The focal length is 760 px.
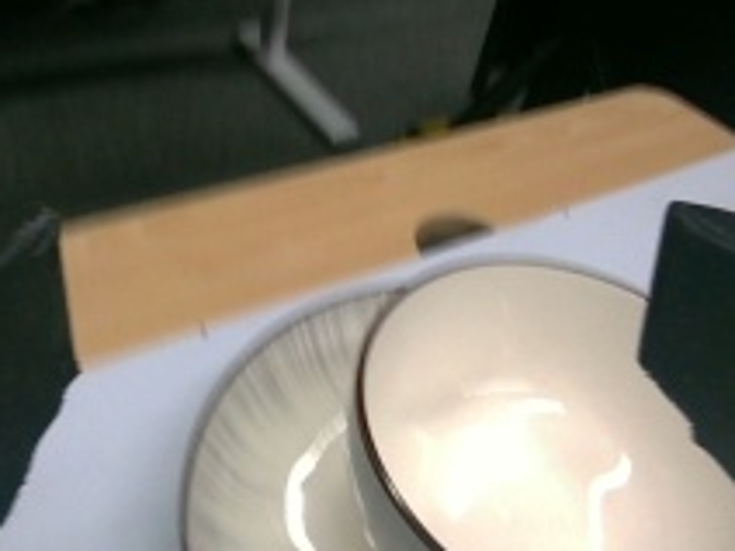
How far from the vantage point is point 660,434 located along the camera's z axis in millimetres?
258

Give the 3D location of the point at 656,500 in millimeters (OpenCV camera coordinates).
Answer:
(93, 73, 250)

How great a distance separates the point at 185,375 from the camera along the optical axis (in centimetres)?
27.3

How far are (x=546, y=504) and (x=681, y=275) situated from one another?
0.549 ft

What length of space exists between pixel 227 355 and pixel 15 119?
4.785 feet

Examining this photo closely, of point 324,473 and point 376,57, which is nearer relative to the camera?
point 324,473

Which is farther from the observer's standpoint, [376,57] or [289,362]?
[376,57]

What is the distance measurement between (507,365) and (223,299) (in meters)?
0.132

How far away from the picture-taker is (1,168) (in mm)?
1394

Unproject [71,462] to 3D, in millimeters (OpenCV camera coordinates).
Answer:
(-97, 62, 239)

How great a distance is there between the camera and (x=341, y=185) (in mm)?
410

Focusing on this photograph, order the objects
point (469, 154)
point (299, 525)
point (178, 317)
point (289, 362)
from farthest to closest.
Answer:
point (469, 154)
point (178, 317)
point (289, 362)
point (299, 525)

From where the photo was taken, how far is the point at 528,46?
1.347 m

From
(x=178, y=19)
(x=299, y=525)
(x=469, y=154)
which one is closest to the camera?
(x=299, y=525)

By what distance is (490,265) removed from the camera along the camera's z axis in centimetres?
23.2

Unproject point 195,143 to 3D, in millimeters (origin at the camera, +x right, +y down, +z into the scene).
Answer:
(-360, -274, 1553)

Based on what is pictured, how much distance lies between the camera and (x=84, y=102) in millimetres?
1605

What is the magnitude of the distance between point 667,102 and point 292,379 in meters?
0.395

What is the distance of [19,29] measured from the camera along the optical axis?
1.800 meters

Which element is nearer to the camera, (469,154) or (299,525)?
(299,525)

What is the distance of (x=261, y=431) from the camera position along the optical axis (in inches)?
9.45

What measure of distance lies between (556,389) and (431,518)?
0.064 metres

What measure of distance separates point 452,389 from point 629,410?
60 mm
